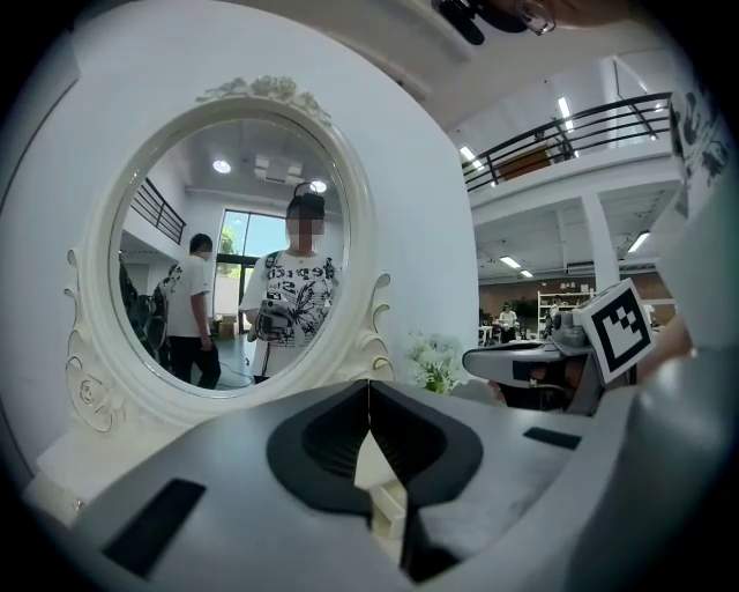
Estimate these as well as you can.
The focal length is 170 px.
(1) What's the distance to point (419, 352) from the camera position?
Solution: 13.4 inches
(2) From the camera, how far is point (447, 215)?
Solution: 24.3 inches
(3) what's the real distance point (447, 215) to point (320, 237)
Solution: 21.0 inches
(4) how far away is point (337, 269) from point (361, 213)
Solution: 4.9 inches
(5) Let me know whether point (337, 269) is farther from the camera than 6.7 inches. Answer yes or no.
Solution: yes
